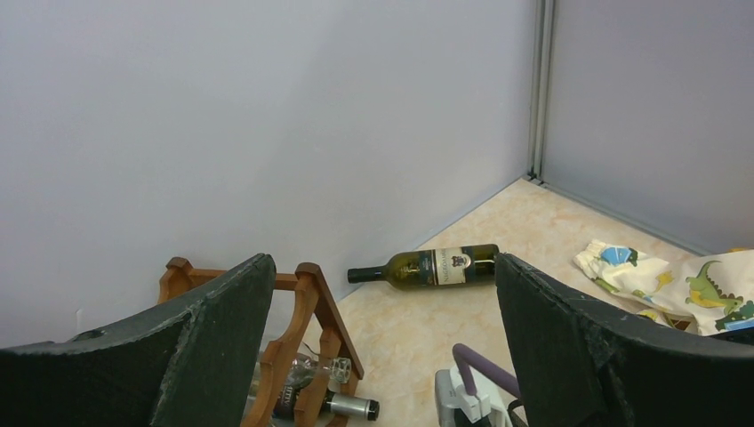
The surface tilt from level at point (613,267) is 3 deg.
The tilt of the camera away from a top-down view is 52 deg.
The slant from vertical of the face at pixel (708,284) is 43 deg.
